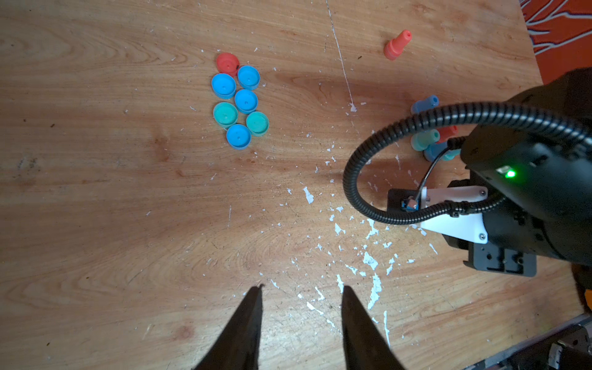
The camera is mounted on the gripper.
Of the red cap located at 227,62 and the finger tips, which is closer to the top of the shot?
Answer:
The red cap located at 227,62.
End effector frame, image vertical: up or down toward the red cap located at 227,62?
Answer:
Up.
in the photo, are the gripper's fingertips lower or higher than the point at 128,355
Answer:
Higher.
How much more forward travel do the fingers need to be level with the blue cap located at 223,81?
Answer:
Around 20.1cm.
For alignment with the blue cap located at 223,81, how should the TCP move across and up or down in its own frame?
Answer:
Left by 8.9cm, up by 7.4cm.
